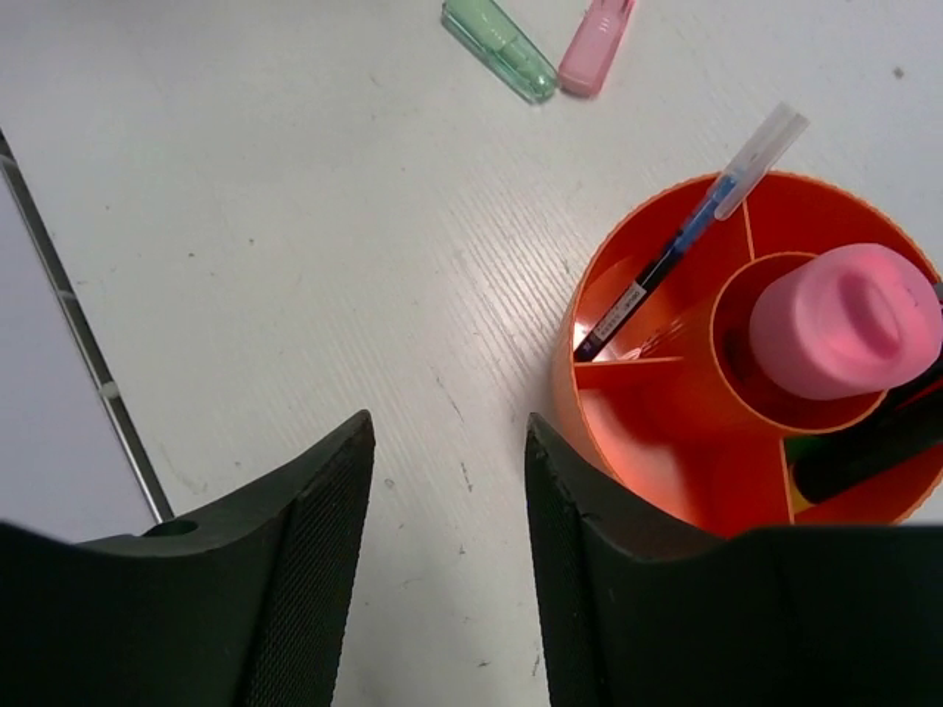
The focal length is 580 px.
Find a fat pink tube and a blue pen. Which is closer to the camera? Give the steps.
Fat pink tube: pixel (845, 320), depth: about 15.6 cm
Blue pen: pixel (672, 254), depth: about 23.5 cm
Depths: 15.6 < 23.5
Closer: fat pink tube
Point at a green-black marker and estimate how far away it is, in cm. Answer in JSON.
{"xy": [870, 455], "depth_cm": 21.2}
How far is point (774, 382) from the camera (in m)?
0.18
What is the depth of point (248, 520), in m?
0.08
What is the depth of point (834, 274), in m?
0.16
